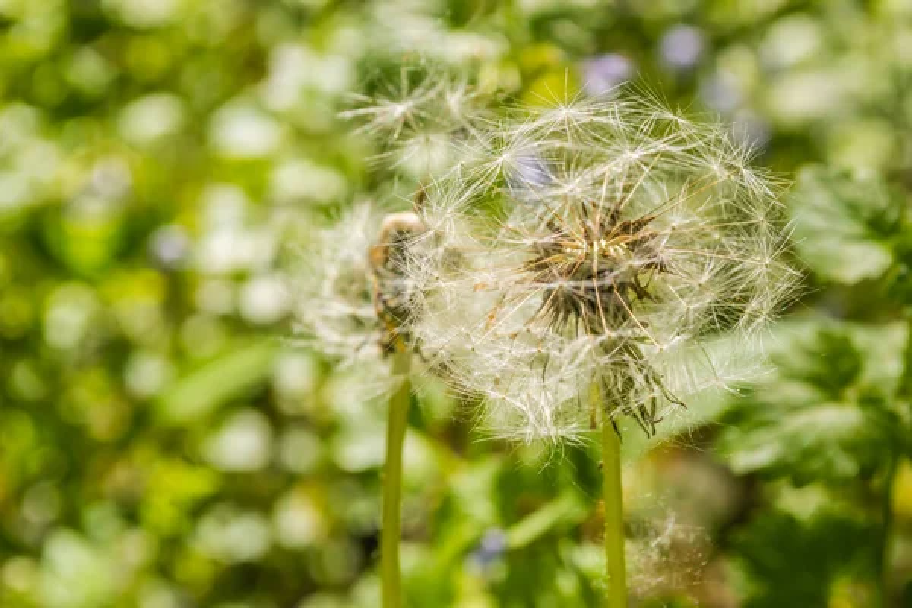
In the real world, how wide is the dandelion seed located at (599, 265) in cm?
4.4
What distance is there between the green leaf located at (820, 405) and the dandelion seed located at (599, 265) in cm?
5.6
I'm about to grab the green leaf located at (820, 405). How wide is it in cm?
2.8
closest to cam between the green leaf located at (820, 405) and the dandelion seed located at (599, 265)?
dandelion seed
